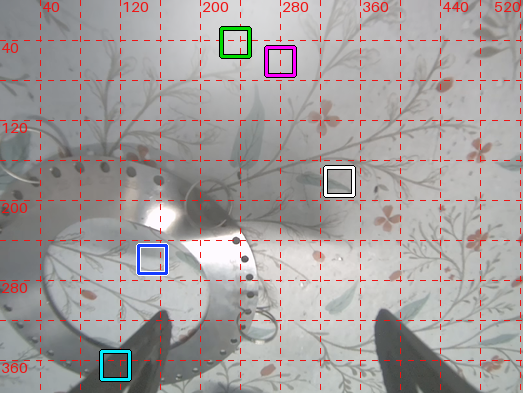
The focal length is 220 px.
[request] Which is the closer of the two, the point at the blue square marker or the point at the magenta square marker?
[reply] The point at the magenta square marker
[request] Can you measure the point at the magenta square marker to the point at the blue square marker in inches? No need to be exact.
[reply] Approx. 4 inches
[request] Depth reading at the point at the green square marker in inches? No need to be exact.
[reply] Approx. 4 inches
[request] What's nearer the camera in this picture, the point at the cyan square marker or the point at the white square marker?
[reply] The point at the cyan square marker
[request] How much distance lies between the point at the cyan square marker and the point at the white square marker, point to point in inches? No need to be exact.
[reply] Approx. 4 inches
